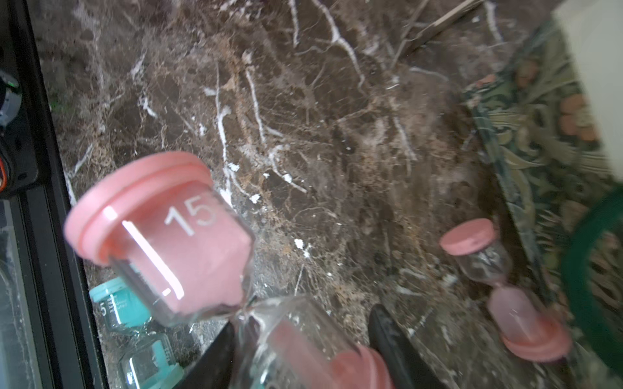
Operator: Checking: how far is the surface at (185, 34) from my camera right now? Give it in centimetres. Use a full sentence.
Robot: The surface at (185, 34) is at a depth of 25.4 centimetres.
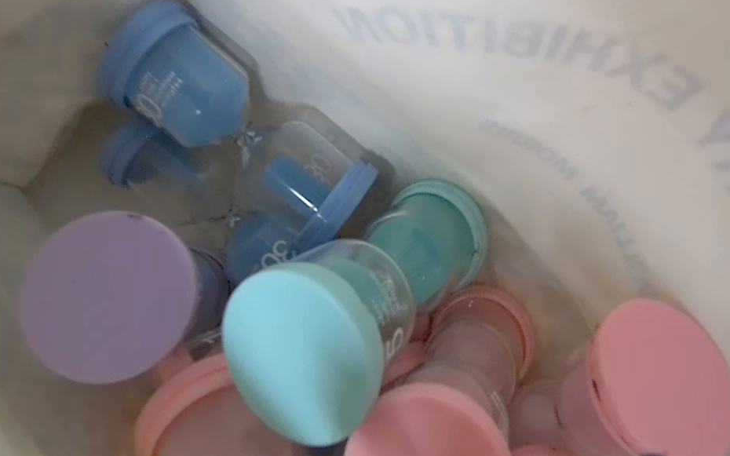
Operator: Checking: how far is the surface at (80, 118) from my camera right now? Give it in centimetres. Use a full sentence.
Robot: The surface at (80, 118) is at a depth of 23.4 centimetres.
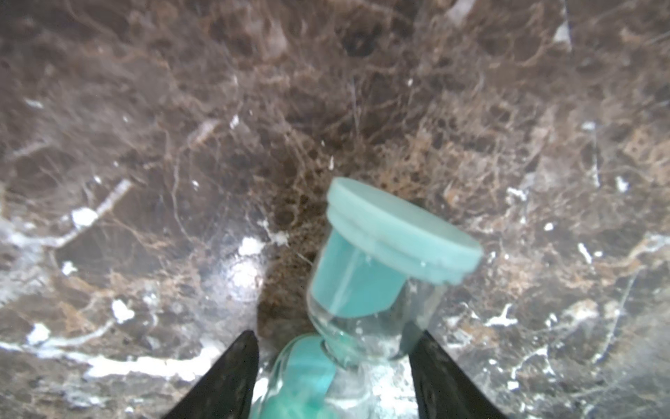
Operator: Checking: how far is the surface at (195, 55) from my camera right now? Give it in centimetres. Use a full sentence.
Robot: The surface at (195, 55) is at a depth of 7.8 centimetres.
